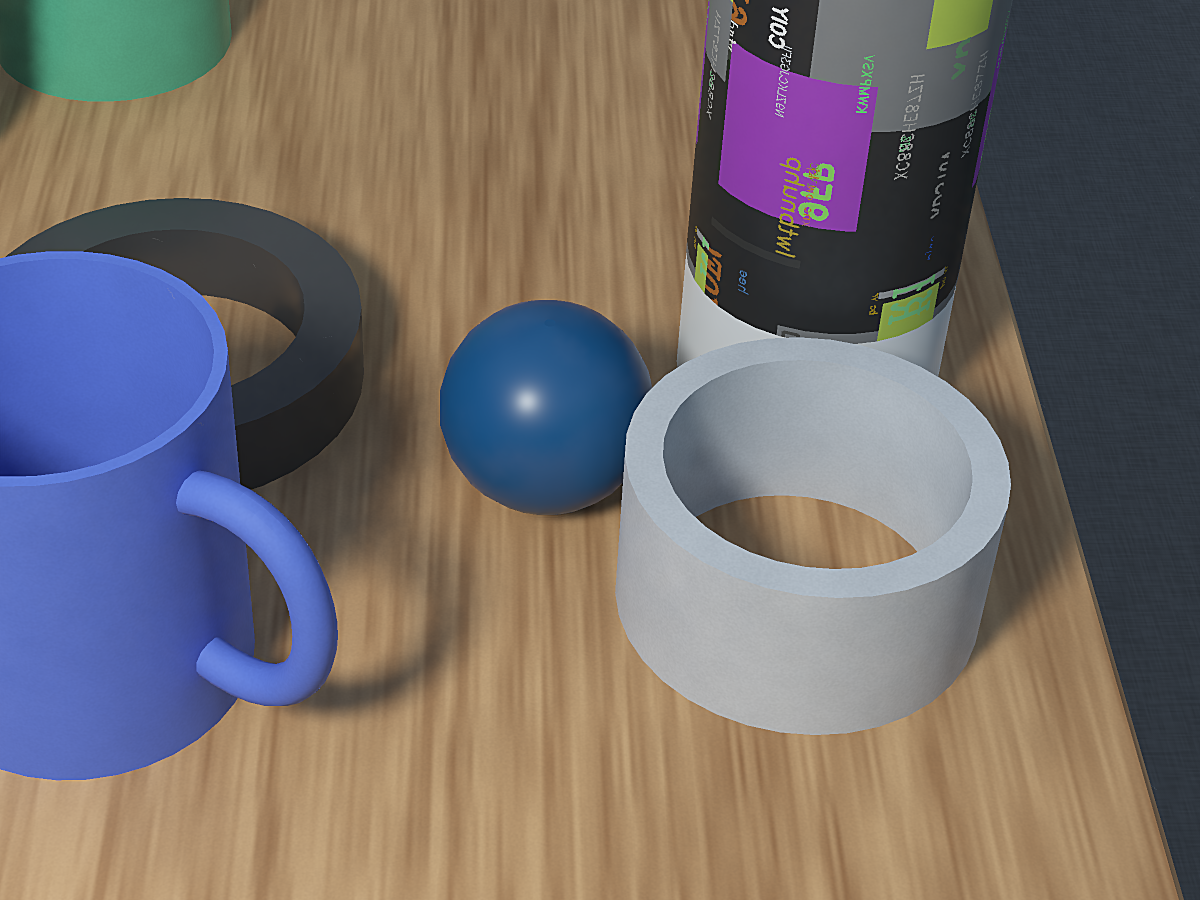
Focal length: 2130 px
(1) Report the depth value at the mug at (131, 529).
Solution: Looks like 45.4 cm.
(2) Along the viewing direction, how far away is the surface at (1178, 493)?
Solution: Maybe 150.8 cm.
(3) how far is it the ball at (542, 406) to the surface at (805, 553)
Solution: Estimated: 8.5 cm.
